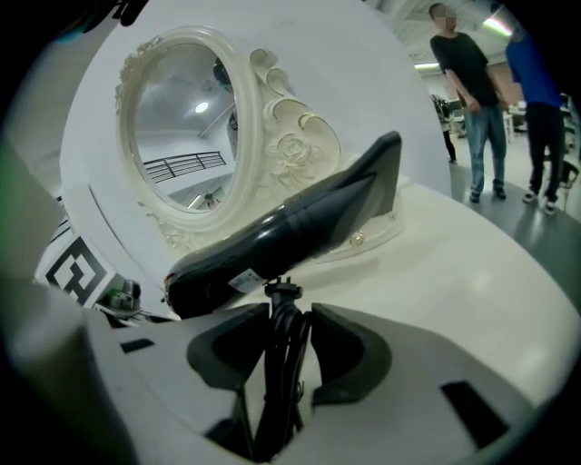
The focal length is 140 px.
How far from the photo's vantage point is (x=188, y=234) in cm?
39.9

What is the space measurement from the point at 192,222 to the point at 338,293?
0.42m

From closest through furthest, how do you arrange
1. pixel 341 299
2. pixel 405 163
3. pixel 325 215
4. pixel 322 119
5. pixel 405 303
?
pixel 325 215 → pixel 405 303 → pixel 341 299 → pixel 322 119 → pixel 405 163

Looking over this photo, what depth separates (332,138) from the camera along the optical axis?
0.719 ft

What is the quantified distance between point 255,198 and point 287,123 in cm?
17.4

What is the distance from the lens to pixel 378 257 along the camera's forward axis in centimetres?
18.1

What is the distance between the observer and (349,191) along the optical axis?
8.9 cm

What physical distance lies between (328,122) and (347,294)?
29.9 centimetres

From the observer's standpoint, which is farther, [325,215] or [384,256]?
[384,256]

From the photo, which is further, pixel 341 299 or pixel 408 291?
pixel 341 299

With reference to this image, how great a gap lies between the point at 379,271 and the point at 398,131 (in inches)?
12.19

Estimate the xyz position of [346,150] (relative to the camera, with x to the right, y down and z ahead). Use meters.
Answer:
(0.107, -0.163, 0.235)

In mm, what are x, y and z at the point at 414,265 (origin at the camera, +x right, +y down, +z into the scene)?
(156, 41, 138)

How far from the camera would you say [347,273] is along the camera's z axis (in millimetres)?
190

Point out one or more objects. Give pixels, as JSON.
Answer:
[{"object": "dryer barrel", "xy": [299, 223]}]

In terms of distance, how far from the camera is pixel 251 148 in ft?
0.80

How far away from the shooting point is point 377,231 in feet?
0.59

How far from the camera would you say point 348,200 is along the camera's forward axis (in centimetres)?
9.0
